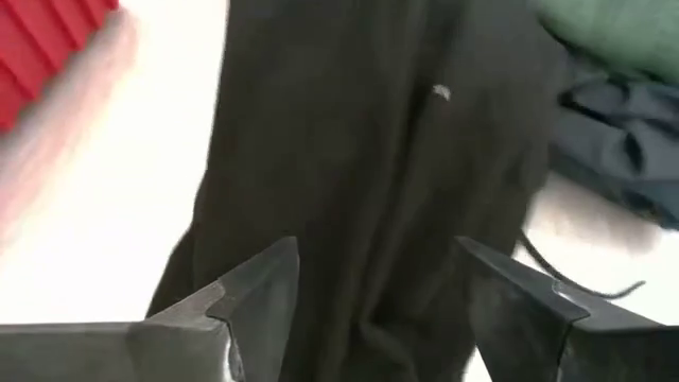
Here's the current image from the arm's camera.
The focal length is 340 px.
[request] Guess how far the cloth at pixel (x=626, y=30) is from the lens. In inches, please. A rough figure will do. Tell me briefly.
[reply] Somewhere near 8 in.
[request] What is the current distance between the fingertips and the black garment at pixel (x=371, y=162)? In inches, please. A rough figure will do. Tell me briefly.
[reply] approx 4 in
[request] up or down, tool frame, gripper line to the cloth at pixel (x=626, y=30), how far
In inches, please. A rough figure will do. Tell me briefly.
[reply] Move 3 in up.
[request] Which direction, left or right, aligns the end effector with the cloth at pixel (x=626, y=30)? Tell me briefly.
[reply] Confirmed: right.
